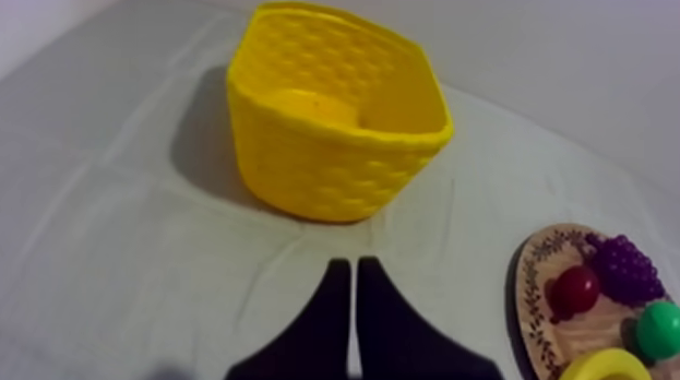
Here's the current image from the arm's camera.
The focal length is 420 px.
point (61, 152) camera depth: 357 millimetres.
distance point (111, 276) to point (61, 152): 165 millimetres.
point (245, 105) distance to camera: 304 millimetres.
